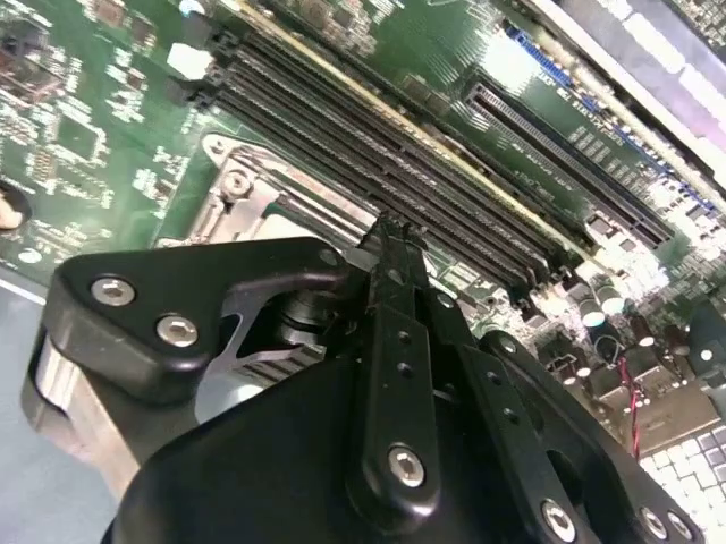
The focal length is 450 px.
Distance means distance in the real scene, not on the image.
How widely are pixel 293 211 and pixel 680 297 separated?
0.159 meters

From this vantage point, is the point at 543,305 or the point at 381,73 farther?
the point at 543,305

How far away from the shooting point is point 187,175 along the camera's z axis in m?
0.169

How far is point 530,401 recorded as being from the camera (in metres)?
0.103

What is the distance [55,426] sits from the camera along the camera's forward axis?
77mm

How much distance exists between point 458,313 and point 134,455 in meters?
0.084

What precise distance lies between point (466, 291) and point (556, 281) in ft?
0.122

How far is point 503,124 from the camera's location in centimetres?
13.6

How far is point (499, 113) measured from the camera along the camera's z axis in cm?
13.4

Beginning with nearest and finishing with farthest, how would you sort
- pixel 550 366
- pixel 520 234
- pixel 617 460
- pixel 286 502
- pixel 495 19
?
1. pixel 286 502
2. pixel 617 460
3. pixel 495 19
4. pixel 520 234
5. pixel 550 366

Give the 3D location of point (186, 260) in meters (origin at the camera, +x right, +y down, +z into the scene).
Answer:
(-0.033, -0.002, 0.085)

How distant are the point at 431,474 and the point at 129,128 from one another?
156mm

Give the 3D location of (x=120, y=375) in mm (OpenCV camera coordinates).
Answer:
(-36, 16, 67)

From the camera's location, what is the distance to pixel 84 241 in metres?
0.196

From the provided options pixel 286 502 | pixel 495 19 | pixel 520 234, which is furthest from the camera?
pixel 520 234

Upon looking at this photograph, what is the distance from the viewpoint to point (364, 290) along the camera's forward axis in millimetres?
116

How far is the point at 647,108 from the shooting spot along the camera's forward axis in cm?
7.3

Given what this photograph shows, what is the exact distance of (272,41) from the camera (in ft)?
0.440

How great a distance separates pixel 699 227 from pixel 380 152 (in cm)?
11.8

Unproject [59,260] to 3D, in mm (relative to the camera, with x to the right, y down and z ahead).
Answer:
(-138, -5, 205)

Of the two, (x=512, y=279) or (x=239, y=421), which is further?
(x=512, y=279)

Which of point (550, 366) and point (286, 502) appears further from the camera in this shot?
point (550, 366)

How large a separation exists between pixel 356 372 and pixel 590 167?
0.108 meters
